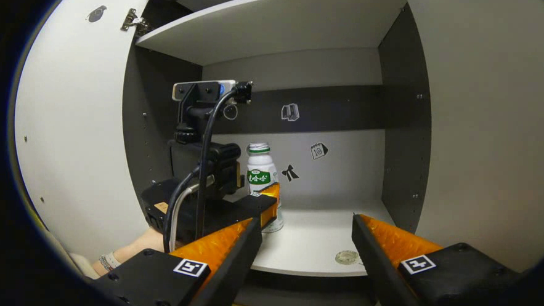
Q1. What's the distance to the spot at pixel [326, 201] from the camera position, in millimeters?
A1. Around 475 millimeters.

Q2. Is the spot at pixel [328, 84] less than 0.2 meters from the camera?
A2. no

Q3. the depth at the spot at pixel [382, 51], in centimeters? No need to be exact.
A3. 32 centimeters or so.

